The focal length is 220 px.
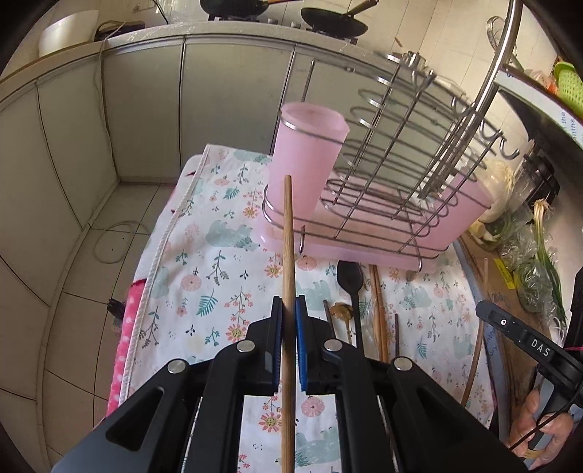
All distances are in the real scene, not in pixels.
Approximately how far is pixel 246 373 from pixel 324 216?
231 mm

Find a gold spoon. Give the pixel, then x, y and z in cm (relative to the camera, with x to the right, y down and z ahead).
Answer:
(340, 310), at (5.7, 7.2, 24.0)

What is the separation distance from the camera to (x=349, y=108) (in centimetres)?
73.0

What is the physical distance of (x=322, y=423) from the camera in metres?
0.162

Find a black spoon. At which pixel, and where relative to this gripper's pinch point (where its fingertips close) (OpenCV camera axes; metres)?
(350, 280), offset (0.073, 0.005, 0.129)

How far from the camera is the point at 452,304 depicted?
286 mm

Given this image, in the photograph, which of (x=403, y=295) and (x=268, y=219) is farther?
(x=403, y=295)

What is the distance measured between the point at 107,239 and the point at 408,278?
1034 millimetres

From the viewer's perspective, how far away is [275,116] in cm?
75.4

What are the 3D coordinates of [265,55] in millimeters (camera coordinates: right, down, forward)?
(-84, -654, 553)

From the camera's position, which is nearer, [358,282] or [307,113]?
[307,113]

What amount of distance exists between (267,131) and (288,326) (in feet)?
2.810

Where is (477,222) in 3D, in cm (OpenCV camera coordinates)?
(41.0, -5.4, 36.1)

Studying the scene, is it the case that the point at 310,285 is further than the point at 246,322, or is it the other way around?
the point at 310,285

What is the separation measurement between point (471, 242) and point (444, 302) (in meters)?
0.201

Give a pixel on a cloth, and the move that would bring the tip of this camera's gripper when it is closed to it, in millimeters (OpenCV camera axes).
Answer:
(204, 262), offset (-97, -17, 114)

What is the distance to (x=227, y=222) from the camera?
0.276m

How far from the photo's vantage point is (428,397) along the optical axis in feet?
0.156

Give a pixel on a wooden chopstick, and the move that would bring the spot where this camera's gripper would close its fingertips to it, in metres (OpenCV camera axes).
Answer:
(287, 254), offset (-0.001, -0.030, 0.005)

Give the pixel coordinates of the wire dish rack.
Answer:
[400,174]

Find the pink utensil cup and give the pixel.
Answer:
[306, 160]

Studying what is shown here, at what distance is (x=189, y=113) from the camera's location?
2.284 feet

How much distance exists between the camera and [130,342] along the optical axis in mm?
159
